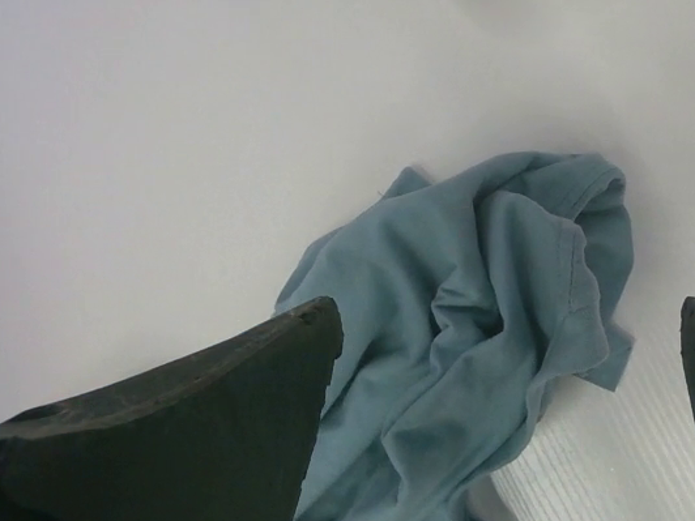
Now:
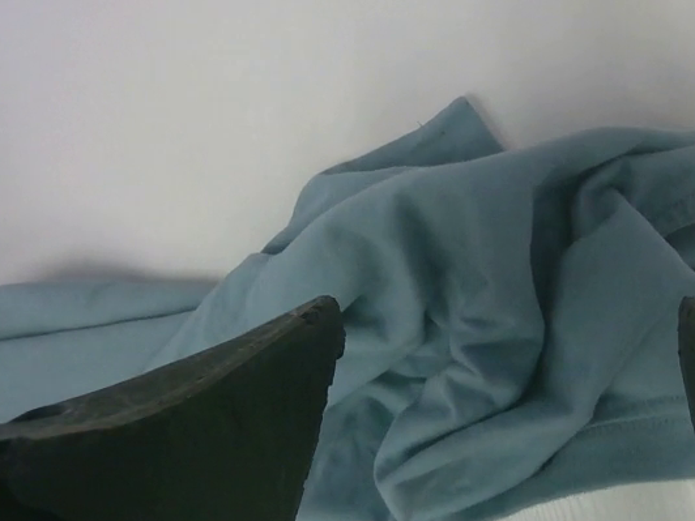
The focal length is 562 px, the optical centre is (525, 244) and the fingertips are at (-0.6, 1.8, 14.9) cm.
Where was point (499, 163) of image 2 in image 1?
[446, 185]
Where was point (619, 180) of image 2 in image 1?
[521, 190]
